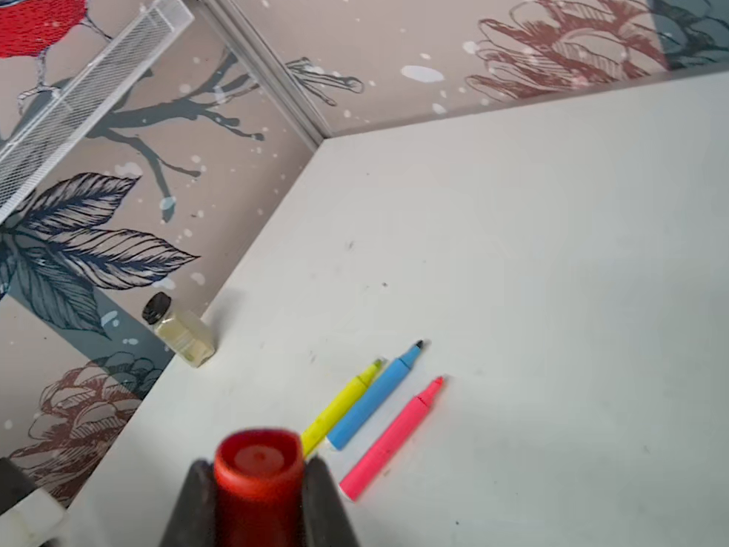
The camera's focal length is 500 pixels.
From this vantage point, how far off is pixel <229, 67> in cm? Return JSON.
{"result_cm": 82.0}
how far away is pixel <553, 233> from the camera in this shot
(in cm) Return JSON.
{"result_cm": 49.1}
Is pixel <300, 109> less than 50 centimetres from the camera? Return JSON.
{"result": false}
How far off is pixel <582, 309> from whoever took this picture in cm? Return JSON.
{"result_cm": 43.4}
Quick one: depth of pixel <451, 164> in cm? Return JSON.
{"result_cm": 63.8}
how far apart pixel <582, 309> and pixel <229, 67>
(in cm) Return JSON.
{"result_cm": 66.2}
